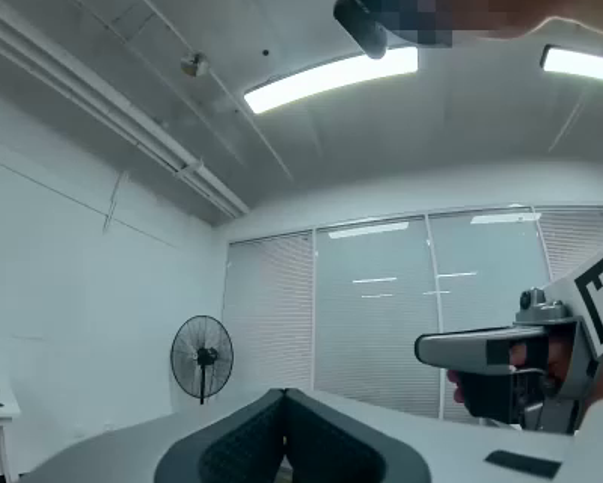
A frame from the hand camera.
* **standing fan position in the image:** [204, 356]
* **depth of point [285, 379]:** 1.97m
